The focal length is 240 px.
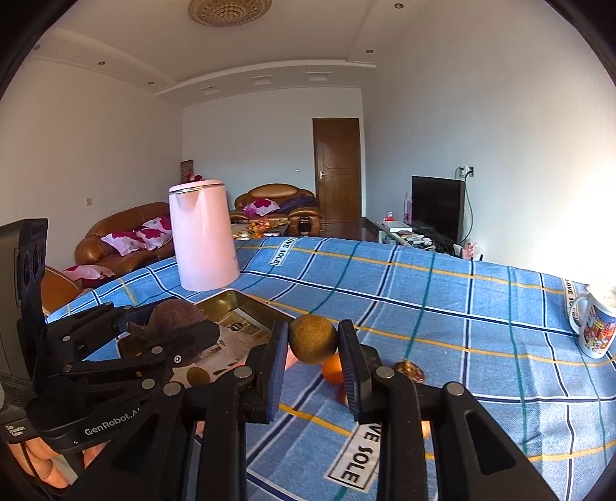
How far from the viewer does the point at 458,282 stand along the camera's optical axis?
0.349m

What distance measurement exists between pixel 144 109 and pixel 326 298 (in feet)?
14.212

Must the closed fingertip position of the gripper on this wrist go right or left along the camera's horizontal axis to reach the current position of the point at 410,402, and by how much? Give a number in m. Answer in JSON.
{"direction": "right", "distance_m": 0.027}

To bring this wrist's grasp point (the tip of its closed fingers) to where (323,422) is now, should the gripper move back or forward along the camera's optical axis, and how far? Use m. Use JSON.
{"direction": "forward", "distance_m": 0.053}

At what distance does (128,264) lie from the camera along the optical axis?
159.5 cm

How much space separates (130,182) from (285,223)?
2.467 metres

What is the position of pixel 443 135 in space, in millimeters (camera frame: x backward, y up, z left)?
(-1560, 1111, -1130)

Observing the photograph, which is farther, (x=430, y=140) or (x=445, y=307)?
(x=430, y=140)

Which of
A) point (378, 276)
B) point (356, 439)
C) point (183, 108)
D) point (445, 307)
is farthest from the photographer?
point (183, 108)

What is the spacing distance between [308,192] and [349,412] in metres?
4.019

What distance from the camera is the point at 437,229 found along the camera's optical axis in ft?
5.396

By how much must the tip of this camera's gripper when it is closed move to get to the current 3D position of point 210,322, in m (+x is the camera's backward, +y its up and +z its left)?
(-0.017, -0.002, 0.068)

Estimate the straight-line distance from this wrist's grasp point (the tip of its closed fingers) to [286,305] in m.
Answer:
0.258

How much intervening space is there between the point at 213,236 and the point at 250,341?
0.234 m

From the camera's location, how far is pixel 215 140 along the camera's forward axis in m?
3.803

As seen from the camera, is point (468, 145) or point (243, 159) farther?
point (243, 159)

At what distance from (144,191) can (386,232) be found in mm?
3509

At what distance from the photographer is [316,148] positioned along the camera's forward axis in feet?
13.254

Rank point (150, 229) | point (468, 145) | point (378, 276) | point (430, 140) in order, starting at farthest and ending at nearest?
point (150, 229)
point (430, 140)
point (468, 145)
point (378, 276)

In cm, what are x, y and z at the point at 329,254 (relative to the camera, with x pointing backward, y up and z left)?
(-47.8, 2.1, -3.8)

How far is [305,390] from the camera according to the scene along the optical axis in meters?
0.222

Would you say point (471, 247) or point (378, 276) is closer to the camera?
point (378, 276)

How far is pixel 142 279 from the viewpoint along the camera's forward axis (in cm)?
44.0

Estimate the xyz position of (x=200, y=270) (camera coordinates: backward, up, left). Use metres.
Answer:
(-0.436, -0.010, 0.219)

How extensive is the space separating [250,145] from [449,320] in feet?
14.697

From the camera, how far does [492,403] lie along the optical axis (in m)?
0.159

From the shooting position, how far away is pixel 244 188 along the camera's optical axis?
4.165 m
